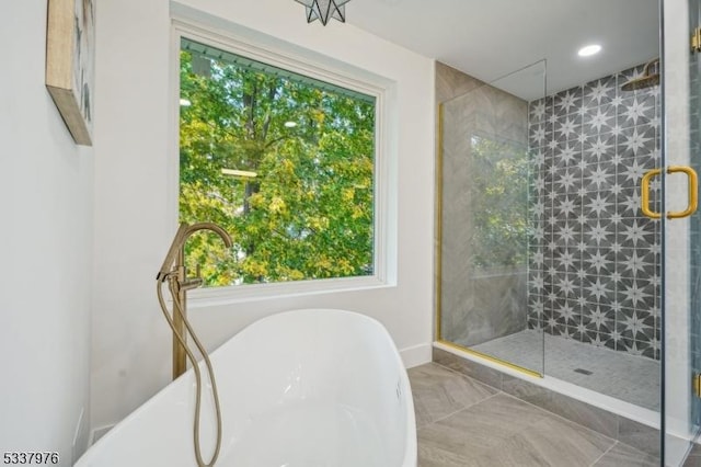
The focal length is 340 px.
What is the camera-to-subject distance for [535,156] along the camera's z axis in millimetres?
3018

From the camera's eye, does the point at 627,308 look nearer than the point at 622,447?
No

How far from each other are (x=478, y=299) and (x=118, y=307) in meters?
2.48

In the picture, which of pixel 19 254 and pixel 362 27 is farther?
pixel 362 27

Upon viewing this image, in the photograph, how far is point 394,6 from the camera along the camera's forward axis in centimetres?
215

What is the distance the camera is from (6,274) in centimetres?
56

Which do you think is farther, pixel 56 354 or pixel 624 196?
pixel 624 196

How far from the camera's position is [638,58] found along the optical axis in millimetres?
2711

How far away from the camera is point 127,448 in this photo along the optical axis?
101 centimetres

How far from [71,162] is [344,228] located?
1698 mm

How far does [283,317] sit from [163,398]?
76 centimetres

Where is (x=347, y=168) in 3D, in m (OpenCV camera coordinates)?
(-0.02, -0.48, 2.55)

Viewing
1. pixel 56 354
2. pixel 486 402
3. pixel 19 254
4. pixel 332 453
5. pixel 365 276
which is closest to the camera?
pixel 19 254

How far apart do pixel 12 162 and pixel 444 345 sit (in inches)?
106

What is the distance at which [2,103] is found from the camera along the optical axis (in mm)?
538

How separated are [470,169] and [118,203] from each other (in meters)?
2.41

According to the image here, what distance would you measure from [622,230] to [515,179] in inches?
43.4

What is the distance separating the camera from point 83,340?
1327 millimetres

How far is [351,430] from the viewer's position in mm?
1534

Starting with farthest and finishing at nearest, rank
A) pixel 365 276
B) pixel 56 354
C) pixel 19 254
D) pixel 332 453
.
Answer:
pixel 365 276, pixel 332 453, pixel 56 354, pixel 19 254

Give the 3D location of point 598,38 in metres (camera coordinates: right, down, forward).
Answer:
(1.77, -1.39, 2.45)

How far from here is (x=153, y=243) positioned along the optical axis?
167 centimetres

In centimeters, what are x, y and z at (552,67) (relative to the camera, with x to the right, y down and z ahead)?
(170, -140, 289)
